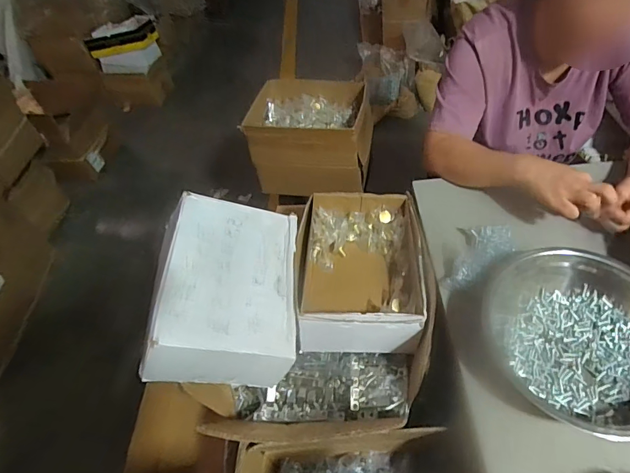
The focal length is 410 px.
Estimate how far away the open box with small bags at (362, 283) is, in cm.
74.3
